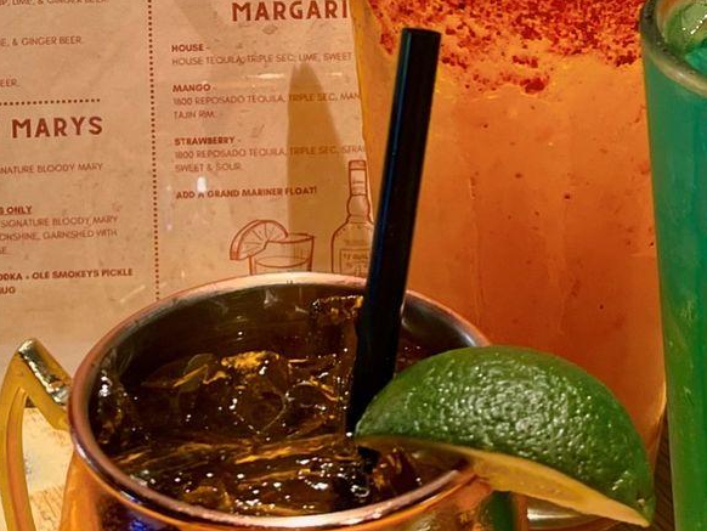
A gripper closing on the lime wedge on mug rim located at (520, 428) needs an opening of about 1.0in.
At full length, the lime wedge on mug rim located at (520, 428) measures close to 2.0in.
The photo places the lime wedge on mug rim located at (520, 428) at a depth of 18.7in.
